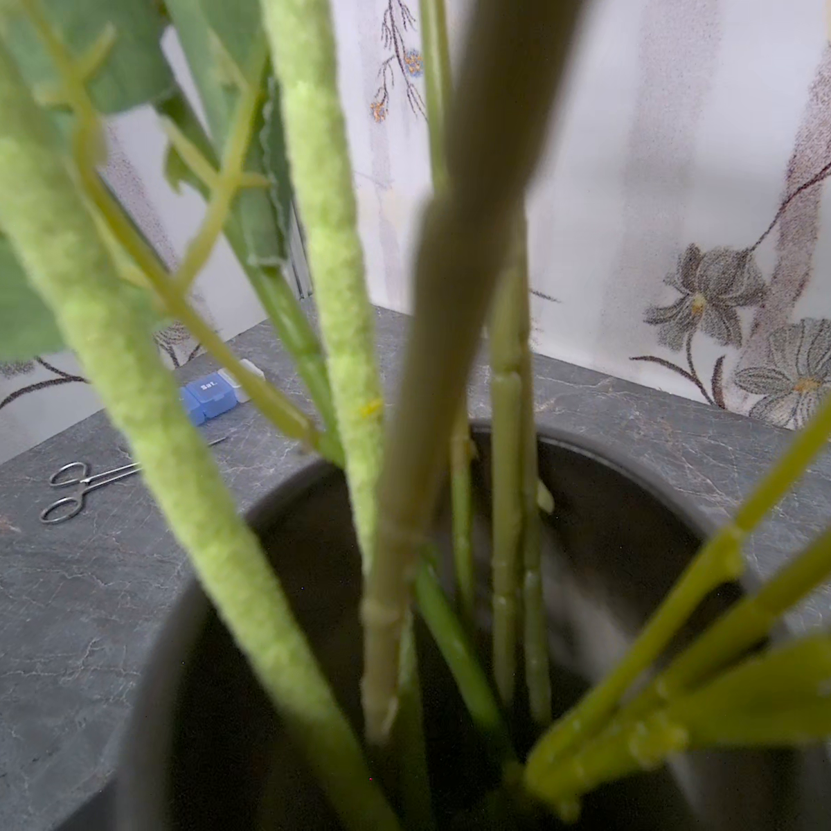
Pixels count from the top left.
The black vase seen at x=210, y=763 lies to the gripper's left.
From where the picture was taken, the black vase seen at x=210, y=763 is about 2.7 inches away.
